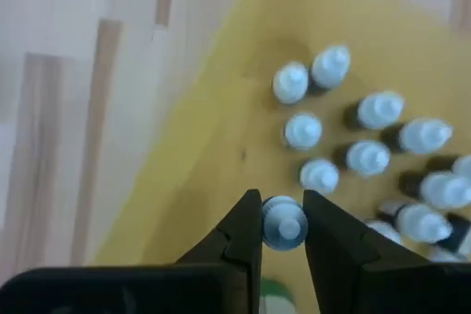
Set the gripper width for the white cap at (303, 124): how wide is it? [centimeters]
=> About 1.9 cm.
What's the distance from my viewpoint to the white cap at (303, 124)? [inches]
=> About 5.9 in.
